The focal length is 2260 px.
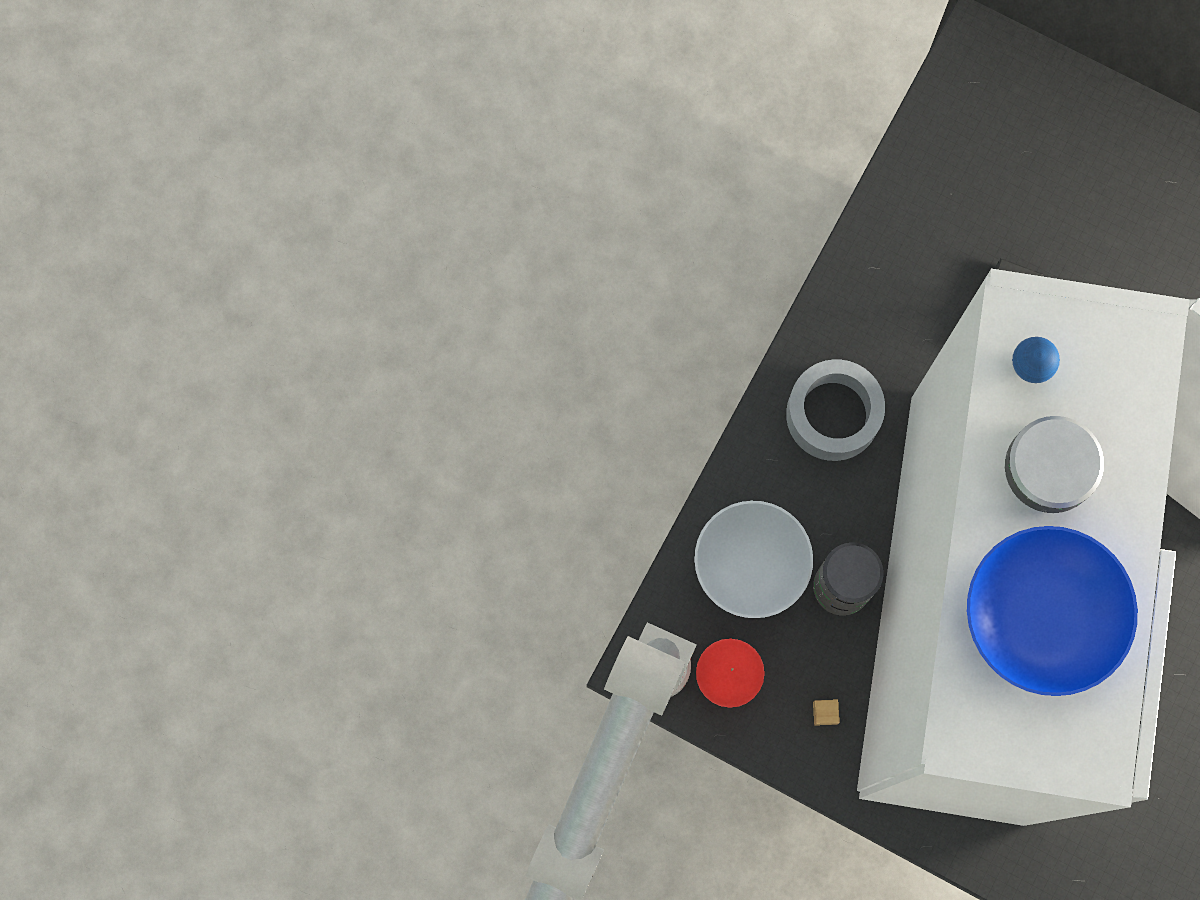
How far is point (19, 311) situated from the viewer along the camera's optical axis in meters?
3.540

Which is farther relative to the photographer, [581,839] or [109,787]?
[109,787]

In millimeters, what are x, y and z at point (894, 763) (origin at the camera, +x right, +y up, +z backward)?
(289, -308, -2215)

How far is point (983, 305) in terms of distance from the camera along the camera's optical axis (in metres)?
2.099

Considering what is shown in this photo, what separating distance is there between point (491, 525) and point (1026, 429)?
154.0 centimetres

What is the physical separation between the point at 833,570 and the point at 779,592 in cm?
12.1

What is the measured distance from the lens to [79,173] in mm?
3584

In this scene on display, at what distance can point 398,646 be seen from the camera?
343.6cm

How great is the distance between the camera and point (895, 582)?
2.469 meters

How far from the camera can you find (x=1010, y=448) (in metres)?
2.046

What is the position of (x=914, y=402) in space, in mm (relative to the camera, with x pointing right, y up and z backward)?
(358, 54, -2572)

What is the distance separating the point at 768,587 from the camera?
8.418ft

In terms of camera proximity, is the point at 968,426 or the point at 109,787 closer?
the point at 968,426

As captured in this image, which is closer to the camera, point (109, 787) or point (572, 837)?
point (572, 837)

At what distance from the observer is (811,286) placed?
264.0cm

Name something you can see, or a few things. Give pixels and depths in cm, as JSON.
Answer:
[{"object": "cube", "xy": [826, 712], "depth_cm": 251.7}, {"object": "can", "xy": [1054, 464], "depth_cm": 203.4}]

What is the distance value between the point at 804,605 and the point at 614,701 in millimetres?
543

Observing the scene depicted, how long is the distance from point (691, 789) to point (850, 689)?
2.923 ft
